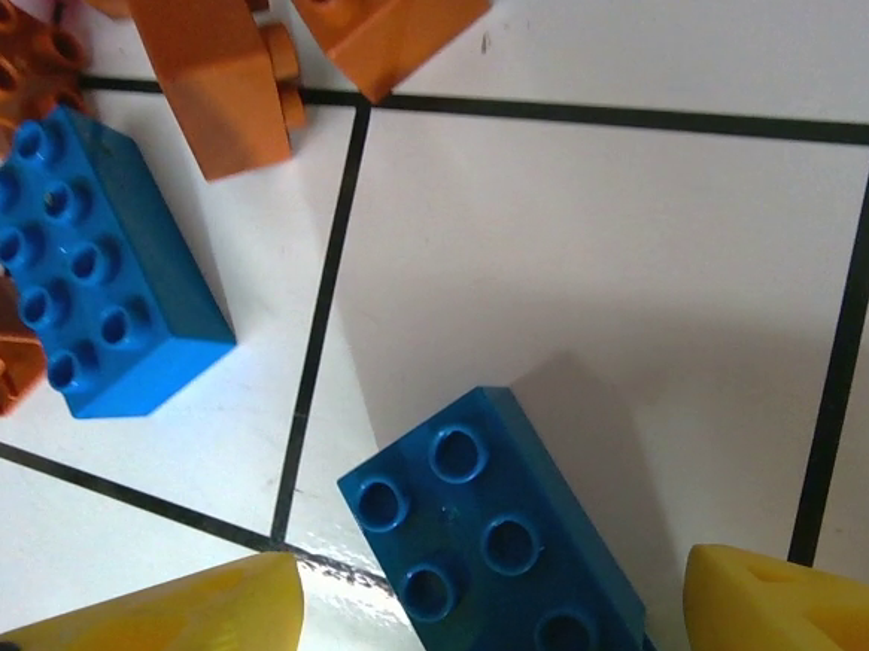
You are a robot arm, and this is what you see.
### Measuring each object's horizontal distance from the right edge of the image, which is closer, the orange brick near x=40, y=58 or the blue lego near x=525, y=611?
the blue lego

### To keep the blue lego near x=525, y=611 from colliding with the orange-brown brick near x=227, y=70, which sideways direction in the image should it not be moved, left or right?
left

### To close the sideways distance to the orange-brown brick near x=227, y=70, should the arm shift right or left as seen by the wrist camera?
left

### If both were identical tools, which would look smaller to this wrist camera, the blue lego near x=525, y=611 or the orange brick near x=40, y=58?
the orange brick

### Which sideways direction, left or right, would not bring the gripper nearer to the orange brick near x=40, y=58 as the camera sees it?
right

